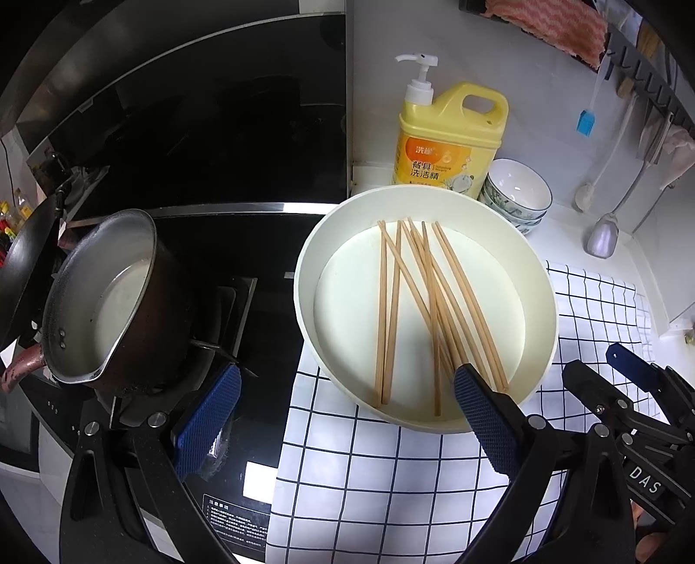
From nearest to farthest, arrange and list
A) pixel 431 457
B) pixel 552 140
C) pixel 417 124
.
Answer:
pixel 431 457 → pixel 417 124 → pixel 552 140

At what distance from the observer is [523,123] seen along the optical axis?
11.53 inches

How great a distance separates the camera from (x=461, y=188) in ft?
1.11

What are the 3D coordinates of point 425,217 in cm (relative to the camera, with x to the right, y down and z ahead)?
(10.9, -10.3, 35.3)

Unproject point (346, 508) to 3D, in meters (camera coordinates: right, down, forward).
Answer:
(-0.002, 0.218, 0.201)

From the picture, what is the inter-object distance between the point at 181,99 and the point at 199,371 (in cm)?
35.1

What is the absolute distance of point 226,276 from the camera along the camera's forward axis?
13.56 inches

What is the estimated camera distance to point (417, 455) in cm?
23.0

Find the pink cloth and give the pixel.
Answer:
(549, 21)

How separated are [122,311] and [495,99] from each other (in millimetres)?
520

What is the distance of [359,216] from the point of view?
32.7 cm

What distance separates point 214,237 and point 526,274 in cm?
45.9

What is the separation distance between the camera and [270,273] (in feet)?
1.14

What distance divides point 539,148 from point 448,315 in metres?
0.35

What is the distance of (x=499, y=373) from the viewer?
25.0 centimetres

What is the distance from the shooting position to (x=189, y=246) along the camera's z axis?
381 millimetres

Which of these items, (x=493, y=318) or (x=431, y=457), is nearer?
(x=431, y=457)

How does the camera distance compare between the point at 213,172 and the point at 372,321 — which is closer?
the point at 372,321
